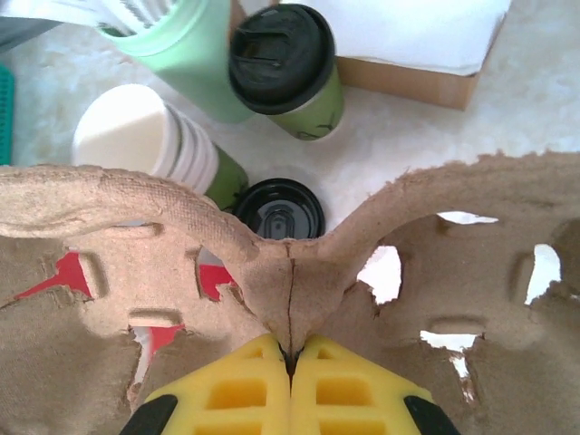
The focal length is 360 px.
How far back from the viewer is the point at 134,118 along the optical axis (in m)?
0.256

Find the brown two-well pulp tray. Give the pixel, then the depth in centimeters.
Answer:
[272, 263], 8.3 centimeters

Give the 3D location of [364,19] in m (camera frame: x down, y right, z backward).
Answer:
(-0.188, 0.069, -0.329)

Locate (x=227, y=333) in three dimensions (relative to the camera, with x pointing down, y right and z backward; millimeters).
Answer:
(35, -20, -110)

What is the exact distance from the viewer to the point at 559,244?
0.091 meters

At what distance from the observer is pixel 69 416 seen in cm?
10.8

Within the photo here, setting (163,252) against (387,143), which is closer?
(163,252)

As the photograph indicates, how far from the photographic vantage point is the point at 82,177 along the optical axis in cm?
7.2

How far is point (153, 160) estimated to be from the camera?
0.239 meters

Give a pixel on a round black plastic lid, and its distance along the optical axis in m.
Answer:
(279, 208), 0.343 m

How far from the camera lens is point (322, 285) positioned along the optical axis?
0.275 feet

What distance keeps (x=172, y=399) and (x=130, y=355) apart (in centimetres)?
6.7

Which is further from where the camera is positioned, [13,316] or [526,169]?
[13,316]

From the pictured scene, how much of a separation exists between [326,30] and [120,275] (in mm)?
232

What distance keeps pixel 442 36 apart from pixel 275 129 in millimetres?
182

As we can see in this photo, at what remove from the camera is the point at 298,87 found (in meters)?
0.259

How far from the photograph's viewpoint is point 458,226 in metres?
0.090

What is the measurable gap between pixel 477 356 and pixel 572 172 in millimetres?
64

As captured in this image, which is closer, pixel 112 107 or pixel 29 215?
pixel 29 215
